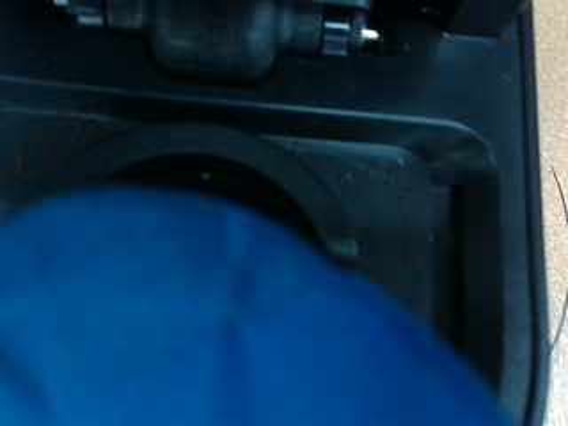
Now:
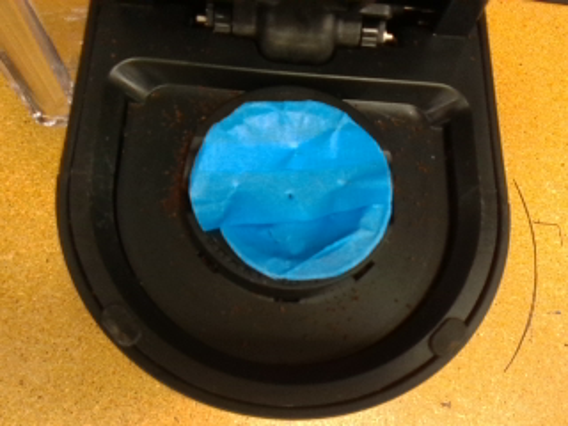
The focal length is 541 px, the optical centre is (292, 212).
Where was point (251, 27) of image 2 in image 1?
[136, 17]
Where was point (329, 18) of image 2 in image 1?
[264, 7]
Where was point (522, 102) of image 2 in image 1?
out of view
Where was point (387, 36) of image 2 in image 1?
[368, 34]
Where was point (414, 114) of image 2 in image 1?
[405, 164]
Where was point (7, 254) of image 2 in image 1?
out of view
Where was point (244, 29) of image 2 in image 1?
[125, 20]
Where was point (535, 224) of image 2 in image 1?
out of view
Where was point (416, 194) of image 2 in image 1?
[398, 302]
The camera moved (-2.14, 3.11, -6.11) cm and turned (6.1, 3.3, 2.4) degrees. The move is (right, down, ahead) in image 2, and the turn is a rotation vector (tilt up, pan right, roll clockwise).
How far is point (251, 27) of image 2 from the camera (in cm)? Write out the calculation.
Same point in image 1: (136, 17)
Lens distortion: small
With the camera's turn undone = (136, 17) rotated by (-6.1, -3.3, -2.4) degrees = (100, 84)
Parallax in x = 100 - 251 = -151 px
Pixels from centre = 100 - 292 = -192 px
Depth = (focal length × move right - pixels from centre × move ahead) / parallax = (541 × (-2.14) - (-192) × (-6.11)) / (-151) = (-1157.74 - 1173.12) / (-151) = -2330.86 / (-151) = 15.4 cm
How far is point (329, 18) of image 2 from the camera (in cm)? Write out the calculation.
Same point in image 1: (264, 7)
Lens distortion: small
With the camera's turn undone = (264, 7) rotated by (-6.1, -3.3, -2.4) degrees = (227, 72)
Parallax in x = 227 - 329 = -102 px
Pixels from centre = 227 - 292 = -65 px
Depth = (focal length × move right - pixels from centre × move ahead) / parallax = (541 × (-2.14) - (-65) × (-6.11)) / (-102) = (-1157.74 - 397.15) / (-102) = -1554.89 / (-102) = 15.2 cm
